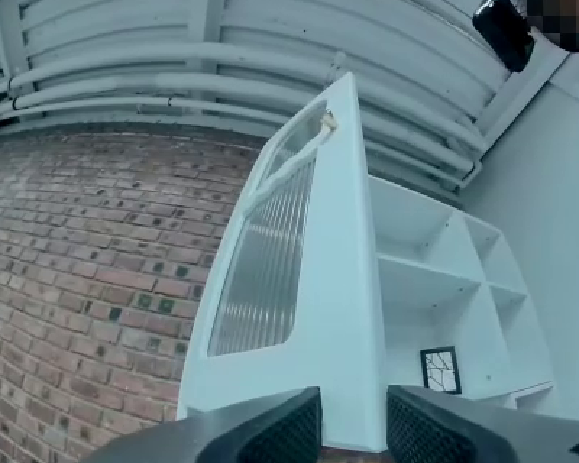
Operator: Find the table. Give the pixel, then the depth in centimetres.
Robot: I'd need a view that shows the table, and this one doesn't.
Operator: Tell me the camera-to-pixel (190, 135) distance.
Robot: 123.3 cm from the camera.
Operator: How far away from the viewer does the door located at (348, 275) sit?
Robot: Estimated at 12.3 cm.
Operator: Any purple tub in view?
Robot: No.
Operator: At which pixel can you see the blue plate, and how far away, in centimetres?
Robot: I can't find the blue plate in this picture.
